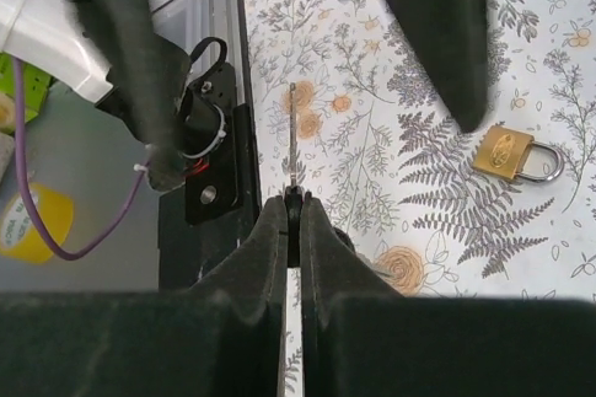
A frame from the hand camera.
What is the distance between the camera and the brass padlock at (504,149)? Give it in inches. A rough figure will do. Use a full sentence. In camera coordinates, the brass padlock at (504,149) has a depth of 14 inches.
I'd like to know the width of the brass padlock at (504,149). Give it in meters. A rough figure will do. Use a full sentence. The real-world width of the brass padlock at (504,149) is close to 0.03 meters.
